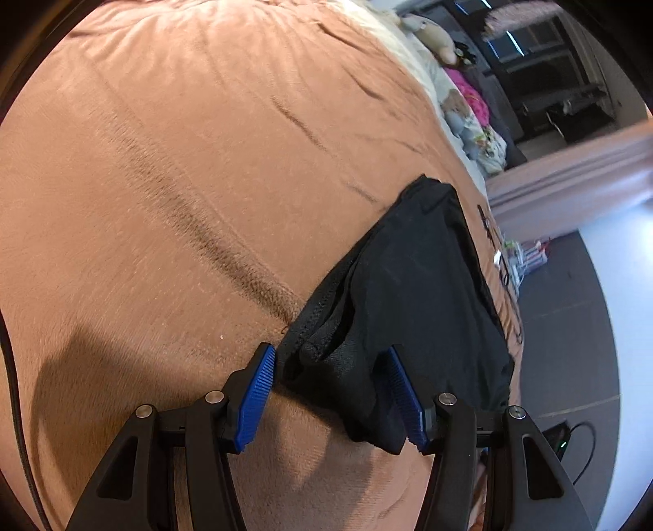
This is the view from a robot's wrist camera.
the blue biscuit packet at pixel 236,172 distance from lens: Blue biscuit packet not found
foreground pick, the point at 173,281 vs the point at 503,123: The point at 173,281
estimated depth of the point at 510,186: 116.9 centimeters
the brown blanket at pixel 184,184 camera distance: 8.8 centimeters
